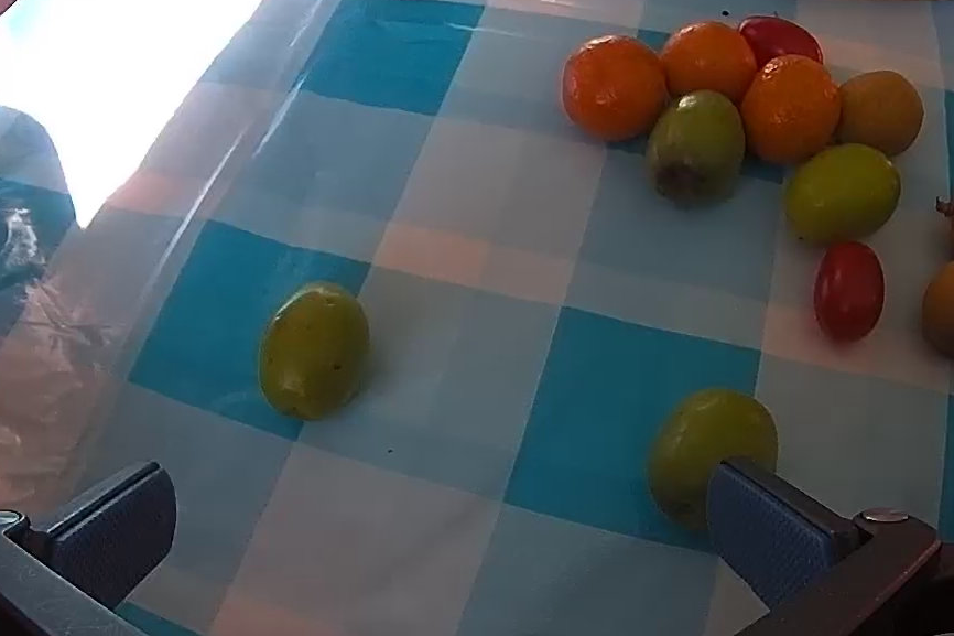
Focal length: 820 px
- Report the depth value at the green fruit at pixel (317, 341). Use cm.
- ~20.3 centimeters.
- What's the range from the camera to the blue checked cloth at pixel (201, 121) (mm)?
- ~279 millimeters.
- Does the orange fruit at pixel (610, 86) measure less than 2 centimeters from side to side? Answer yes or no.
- No.
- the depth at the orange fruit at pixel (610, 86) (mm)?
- ~236 millimeters.
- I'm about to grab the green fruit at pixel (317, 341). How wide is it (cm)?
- ~2.7 centimeters.
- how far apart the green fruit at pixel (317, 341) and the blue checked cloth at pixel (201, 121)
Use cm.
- ~11.7 centimeters.
